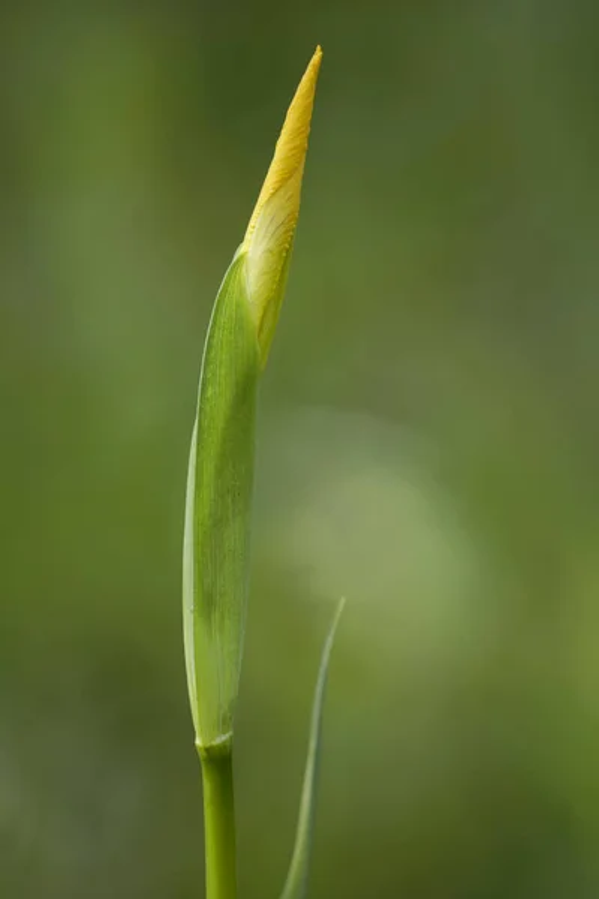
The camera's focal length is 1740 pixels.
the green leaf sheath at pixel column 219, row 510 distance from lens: 266 millimeters
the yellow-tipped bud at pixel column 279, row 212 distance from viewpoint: 260 millimeters
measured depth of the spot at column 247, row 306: 265 millimeters
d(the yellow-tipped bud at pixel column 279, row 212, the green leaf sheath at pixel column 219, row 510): 46 millimeters
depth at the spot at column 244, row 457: 265 millimeters
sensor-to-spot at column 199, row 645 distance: 267 millimeters
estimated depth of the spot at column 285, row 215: 260 millimeters
